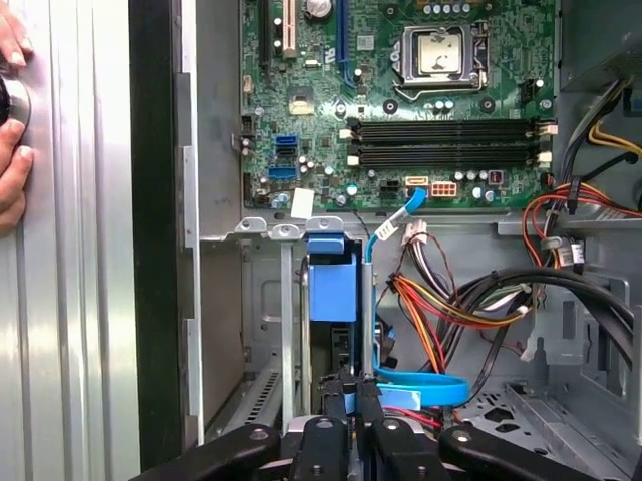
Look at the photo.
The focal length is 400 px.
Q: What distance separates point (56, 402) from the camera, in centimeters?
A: 37 cm
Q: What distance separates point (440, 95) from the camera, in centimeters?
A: 31 cm
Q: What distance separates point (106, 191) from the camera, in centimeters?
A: 36 cm
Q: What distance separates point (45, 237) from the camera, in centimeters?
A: 36 cm
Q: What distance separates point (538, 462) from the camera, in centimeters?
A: 10 cm
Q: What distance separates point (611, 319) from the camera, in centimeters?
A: 22 cm
